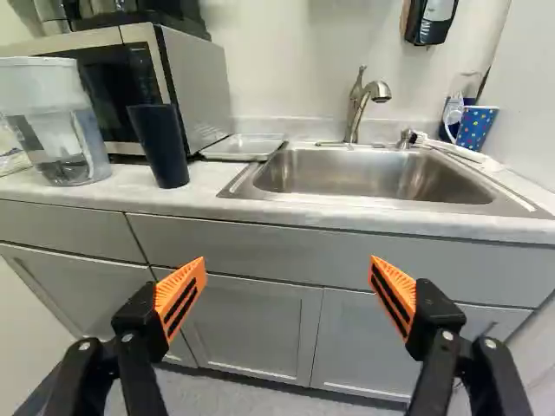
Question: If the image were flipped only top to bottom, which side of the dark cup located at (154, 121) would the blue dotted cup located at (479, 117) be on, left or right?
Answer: Right

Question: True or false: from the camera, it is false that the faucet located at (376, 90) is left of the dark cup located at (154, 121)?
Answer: True

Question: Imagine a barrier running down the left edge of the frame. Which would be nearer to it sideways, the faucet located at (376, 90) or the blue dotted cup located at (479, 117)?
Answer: The faucet

